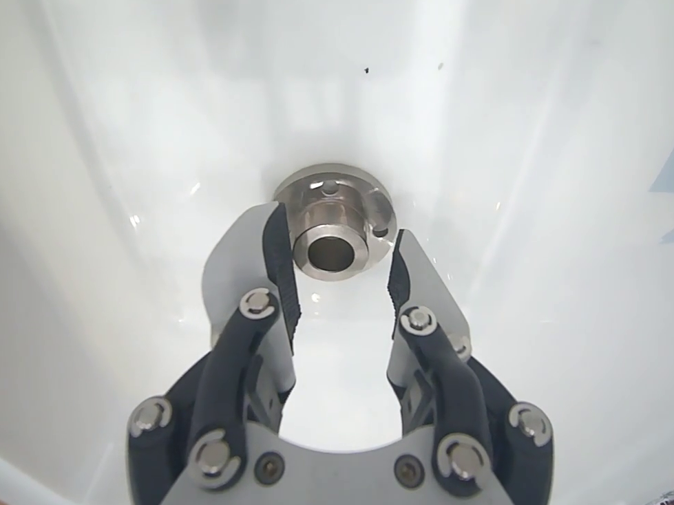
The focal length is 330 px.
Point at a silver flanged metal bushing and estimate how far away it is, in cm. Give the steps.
Position in the image: (332, 222)
Opposite edges: (321, 164), (357, 274)
Apparent size = sqrt((357 - 321)^2 + (274 - 164)^2) = 116 px
Physical size ≈ 4.6 cm
Distance from the camera = focal length * physical size / apparent size = 330 * 4.6 / 116 = 13.1 cm
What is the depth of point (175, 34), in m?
0.104
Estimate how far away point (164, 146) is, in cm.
12.7
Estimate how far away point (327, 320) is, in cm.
19.1
